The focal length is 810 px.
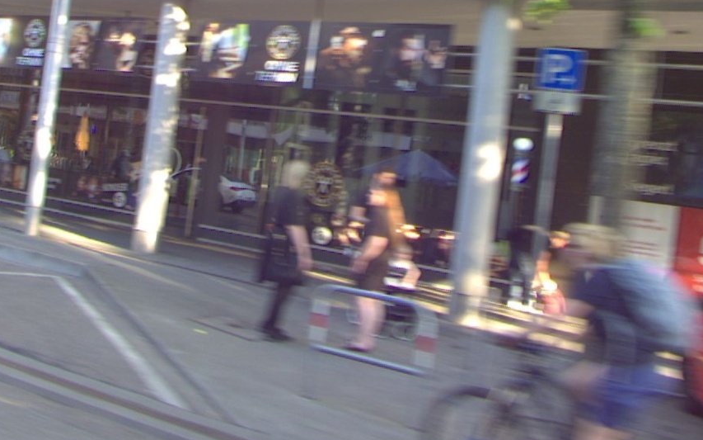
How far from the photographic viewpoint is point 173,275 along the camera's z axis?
1052 centimetres

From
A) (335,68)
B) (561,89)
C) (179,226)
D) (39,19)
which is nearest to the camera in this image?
(561,89)

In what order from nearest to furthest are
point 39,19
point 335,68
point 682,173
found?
point 335,68
point 682,173
point 39,19

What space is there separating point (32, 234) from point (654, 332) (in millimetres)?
10616

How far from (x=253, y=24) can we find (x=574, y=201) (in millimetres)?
5868

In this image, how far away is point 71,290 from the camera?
894 centimetres

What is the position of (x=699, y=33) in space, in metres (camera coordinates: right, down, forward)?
(4.39, -2.28, 10.55)

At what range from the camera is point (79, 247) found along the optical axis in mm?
12194

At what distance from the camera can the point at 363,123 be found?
16490mm

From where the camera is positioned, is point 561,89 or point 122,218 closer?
point 561,89

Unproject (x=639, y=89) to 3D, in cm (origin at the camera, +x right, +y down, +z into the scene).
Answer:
(187, -82, 542)

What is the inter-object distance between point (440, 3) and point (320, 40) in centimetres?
168

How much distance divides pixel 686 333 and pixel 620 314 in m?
0.28

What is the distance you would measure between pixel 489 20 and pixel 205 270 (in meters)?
5.06

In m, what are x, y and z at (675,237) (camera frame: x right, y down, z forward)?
(4.50, 0.22, 11.77)

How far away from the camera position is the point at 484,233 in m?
9.94

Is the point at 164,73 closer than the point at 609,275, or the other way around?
the point at 609,275

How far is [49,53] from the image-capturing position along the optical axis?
12211 millimetres

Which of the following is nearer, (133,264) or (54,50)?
(133,264)

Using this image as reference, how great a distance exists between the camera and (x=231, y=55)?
11695 millimetres

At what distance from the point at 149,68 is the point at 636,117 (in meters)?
8.78

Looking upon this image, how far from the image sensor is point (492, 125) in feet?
32.4

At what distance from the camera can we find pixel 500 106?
9.86 m
